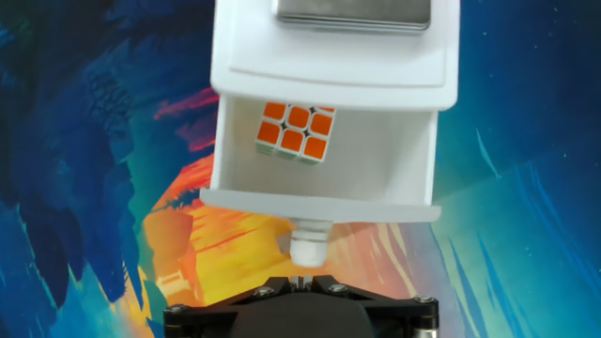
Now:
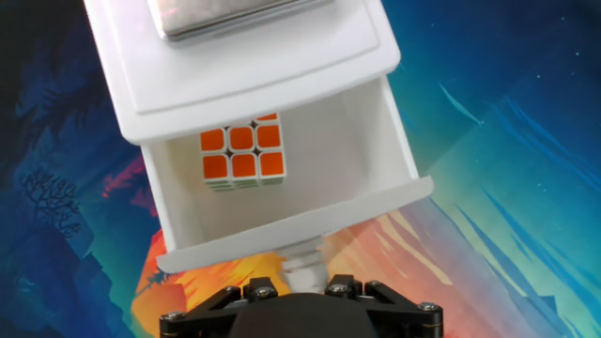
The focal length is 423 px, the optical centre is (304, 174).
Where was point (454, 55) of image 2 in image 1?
[498, 109]
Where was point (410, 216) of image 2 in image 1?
[406, 233]
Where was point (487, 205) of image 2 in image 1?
[476, 249]
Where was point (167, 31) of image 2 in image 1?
[280, 11]
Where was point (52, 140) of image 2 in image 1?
[127, 52]
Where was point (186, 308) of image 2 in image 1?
[189, 238]
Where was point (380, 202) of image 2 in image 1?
[394, 212]
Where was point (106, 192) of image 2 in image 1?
[158, 114]
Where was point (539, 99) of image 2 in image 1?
[557, 176]
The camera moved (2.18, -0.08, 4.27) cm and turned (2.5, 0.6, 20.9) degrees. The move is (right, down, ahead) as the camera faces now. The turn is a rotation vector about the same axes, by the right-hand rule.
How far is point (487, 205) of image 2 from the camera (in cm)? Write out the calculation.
Same point in image 1: (476, 249)
Lens distortion: small
Without the rotation = (476, 249) rotated by (-2.5, -0.6, -20.9) degrees = (491, 202)
Disparity in x = 491 − 487 = 4 px, too small to triangulate
Depth ≈ 44.9 cm
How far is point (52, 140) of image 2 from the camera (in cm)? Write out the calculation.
Same point in image 1: (127, 52)
Lens distortion: small
Without the rotation = (127, 52) rotated by (-2.5, -0.6, -20.9) degrees = (95, 142)
Disparity in x = 95 − 52 = 43 px
Pixels from centre = 95 − 304 = -209 px
Depth = (focal length × move right − pixels from centre × move ahead) ÷ disparity = (423 × 2.18 − (-209) × 4.27) ÷ 43 = (922.14 − (-892.43)) ÷ 43 = 1814.57 ÷ 43 = 42.2 cm
